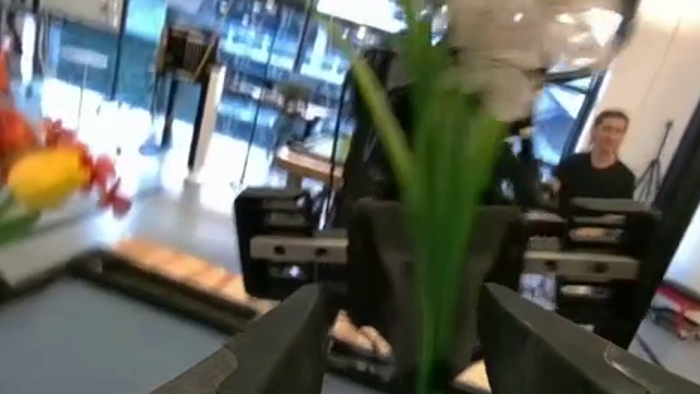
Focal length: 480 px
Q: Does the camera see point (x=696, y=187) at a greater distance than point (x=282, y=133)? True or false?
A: False.
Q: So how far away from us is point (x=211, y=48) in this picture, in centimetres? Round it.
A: 426 centimeters.
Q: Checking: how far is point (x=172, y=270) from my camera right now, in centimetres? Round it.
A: 81 centimeters.
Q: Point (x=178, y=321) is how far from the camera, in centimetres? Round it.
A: 69 centimeters.
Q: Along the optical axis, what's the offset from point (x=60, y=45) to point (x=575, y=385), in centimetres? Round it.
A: -460 centimeters.
